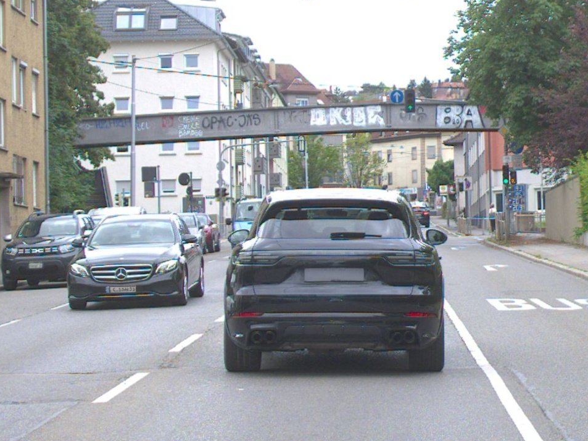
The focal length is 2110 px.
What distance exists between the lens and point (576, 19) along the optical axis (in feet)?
248

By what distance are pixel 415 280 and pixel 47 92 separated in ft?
156

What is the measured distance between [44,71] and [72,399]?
158 feet

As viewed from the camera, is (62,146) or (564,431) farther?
(62,146)

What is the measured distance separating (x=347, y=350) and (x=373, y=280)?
64 centimetres

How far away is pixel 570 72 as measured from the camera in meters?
74.3

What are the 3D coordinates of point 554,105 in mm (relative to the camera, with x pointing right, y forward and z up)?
(9059, 73307, 3997)

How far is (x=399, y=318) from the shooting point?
17789 mm

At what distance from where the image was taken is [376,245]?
17.8m

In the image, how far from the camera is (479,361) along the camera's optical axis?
20.4m

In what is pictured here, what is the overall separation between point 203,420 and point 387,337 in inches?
125

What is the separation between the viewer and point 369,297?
17684 mm

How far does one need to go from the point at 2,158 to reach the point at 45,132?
6.76 meters

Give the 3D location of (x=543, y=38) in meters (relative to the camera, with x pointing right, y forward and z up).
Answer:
(8.92, 75.23, 6.47)

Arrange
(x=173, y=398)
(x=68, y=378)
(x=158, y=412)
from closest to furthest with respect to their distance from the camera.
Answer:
(x=158, y=412)
(x=173, y=398)
(x=68, y=378)

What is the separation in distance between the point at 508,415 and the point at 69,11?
58076 millimetres

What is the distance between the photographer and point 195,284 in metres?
33.7

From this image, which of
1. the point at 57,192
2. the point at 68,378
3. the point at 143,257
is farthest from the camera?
the point at 57,192

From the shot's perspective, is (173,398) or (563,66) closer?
(173,398)

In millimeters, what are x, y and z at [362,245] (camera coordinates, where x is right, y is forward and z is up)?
(575, 17787, -207)

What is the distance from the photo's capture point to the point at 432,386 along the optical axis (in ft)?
58.3

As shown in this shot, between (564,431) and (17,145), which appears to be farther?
(17,145)

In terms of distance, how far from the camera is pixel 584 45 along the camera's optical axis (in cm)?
7645
